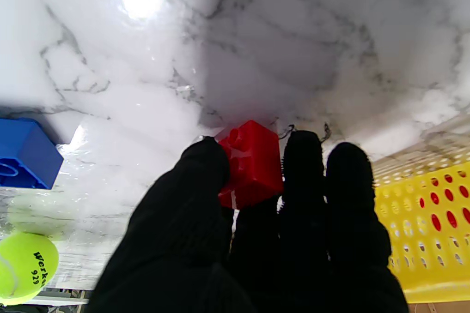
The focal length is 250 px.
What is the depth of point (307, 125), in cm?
12.2
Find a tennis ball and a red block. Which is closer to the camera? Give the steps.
Tennis ball: at (20, 261), depth ≈ 24.2 cm
Red block: at (249, 145), depth ≈ 10.8 cm
Depths: 10.8 < 24.2
Closer: red block
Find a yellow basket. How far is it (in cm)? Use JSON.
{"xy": [461, 213], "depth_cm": 12.5}
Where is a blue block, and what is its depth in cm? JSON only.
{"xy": [7, 155], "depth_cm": 10.1}
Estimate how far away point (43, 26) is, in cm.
7.9
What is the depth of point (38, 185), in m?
0.124
